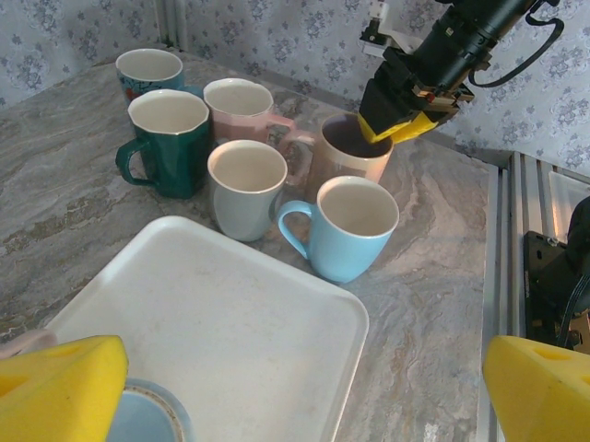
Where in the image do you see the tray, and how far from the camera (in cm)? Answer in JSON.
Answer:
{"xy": [230, 313], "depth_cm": 36.9}

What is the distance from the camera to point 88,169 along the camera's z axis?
1.536ft

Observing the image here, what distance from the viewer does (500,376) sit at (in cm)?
8.6

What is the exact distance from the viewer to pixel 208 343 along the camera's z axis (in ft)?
1.136

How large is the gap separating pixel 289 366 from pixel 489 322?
24.1 cm

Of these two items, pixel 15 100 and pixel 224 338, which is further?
pixel 15 100

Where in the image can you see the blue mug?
(355, 226)

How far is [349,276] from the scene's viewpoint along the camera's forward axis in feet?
1.308

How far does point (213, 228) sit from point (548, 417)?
1.314 feet

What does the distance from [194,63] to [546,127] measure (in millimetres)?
648

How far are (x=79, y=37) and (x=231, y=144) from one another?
1.345 feet

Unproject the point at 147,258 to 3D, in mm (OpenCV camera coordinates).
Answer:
(-166, 40, 394)

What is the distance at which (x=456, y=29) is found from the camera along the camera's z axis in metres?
0.319

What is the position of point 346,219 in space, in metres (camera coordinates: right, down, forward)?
(0.052, -0.002, 0.404)

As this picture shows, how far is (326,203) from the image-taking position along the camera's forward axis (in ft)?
1.244

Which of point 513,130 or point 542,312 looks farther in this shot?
point 513,130

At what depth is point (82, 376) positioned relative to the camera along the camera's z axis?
7.7 centimetres

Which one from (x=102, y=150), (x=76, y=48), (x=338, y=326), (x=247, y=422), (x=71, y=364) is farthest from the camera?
(x=76, y=48)

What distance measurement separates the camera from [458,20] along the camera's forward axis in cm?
31.9
